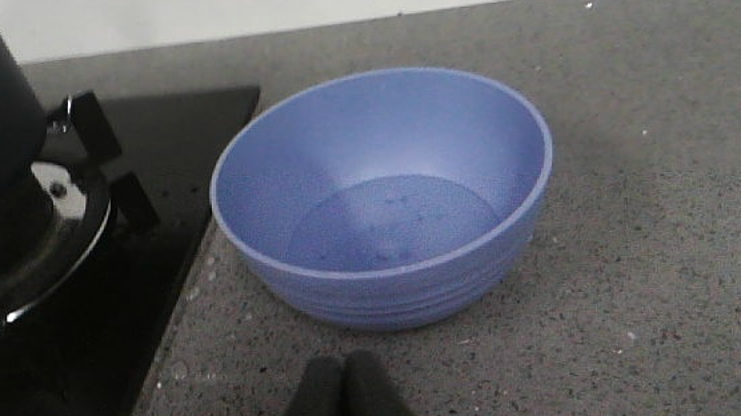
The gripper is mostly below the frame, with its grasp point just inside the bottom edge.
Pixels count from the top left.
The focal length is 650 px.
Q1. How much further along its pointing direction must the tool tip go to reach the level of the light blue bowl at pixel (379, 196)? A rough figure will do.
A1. 235 millimeters

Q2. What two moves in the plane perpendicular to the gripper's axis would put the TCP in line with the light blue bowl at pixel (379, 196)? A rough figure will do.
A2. 20 millimeters right and 37 millimeters down

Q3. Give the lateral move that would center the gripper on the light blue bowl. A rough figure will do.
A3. 20 millimeters right

